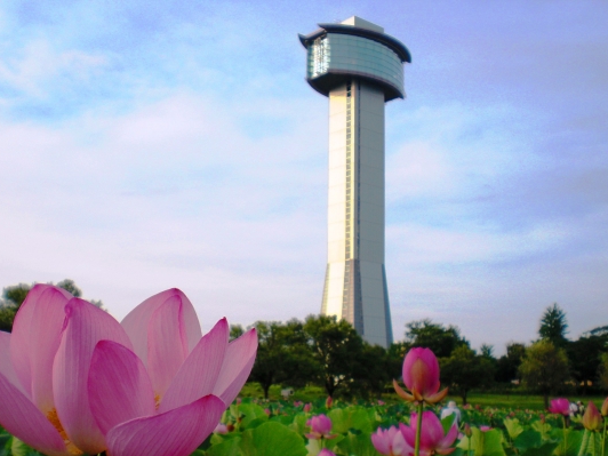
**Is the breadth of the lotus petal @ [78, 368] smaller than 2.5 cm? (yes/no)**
no

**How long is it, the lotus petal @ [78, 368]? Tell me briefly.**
11.3 cm or so.

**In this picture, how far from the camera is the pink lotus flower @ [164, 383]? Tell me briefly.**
Looks like 73.5 cm.

